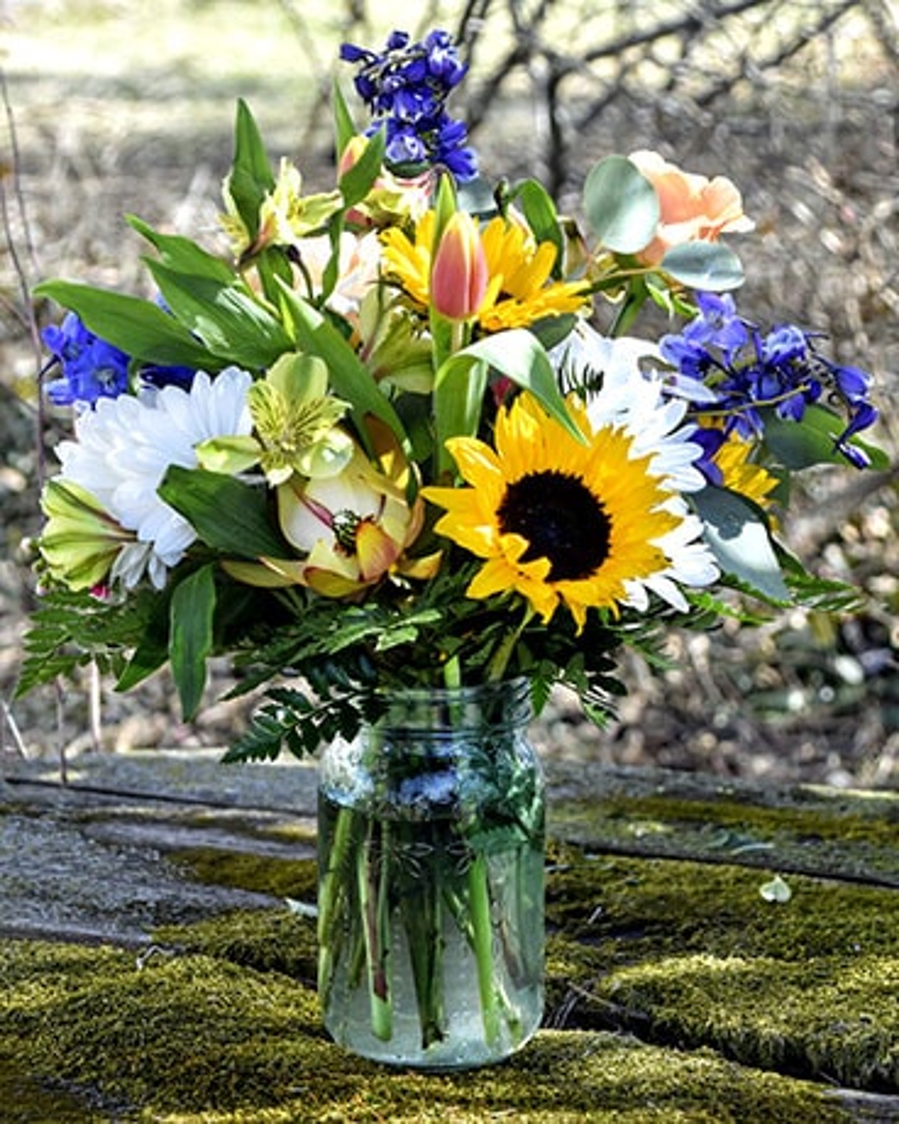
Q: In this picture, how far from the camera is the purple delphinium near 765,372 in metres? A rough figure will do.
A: It's roughly 1.3 m from the lens.
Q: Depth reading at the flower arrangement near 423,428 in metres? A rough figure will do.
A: 1.3 m from the camera.
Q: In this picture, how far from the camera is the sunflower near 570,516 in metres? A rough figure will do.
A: I'd estimate 1.2 m.
